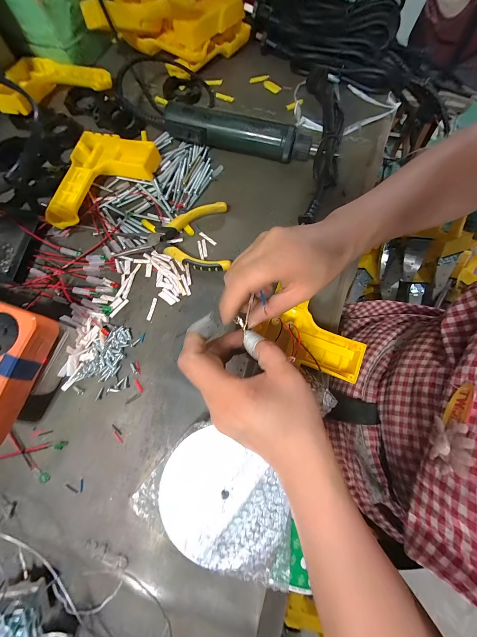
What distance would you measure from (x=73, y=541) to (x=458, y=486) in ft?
1.07

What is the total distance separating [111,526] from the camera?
0.728 ft

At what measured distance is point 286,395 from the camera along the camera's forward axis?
0.15m

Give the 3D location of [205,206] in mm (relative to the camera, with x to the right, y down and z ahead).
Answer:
(-42, -144, 298)

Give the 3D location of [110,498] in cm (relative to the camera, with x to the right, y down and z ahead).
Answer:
(-12.7, 17.9, 23.0)

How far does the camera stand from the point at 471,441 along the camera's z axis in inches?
5.87

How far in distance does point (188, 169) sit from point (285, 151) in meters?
0.14

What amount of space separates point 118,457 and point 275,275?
244mm

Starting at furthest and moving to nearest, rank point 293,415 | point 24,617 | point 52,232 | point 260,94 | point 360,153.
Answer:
1. point 260,94
2. point 360,153
3. point 52,232
4. point 24,617
5. point 293,415

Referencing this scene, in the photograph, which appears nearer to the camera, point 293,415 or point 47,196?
point 293,415

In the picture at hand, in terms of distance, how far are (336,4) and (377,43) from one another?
0.287 feet

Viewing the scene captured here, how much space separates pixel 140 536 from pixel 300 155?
1.592 ft

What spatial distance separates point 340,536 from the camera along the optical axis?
0.493 ft

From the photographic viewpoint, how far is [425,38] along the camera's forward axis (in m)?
0.65

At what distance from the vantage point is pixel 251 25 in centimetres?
38.5

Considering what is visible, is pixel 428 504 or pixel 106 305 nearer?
pixel 428 504

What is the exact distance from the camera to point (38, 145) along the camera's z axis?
35.2 cm

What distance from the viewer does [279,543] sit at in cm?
20.3

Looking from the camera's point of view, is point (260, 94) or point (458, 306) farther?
point (260, 94)

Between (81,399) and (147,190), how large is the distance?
11.12 inches

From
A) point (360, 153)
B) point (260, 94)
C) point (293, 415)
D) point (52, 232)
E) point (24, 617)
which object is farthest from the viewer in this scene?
point (260, 94)

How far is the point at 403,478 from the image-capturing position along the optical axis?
0.724 feet

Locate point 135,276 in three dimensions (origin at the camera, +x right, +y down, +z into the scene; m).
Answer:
(-0.131, -0.054, 0.295)
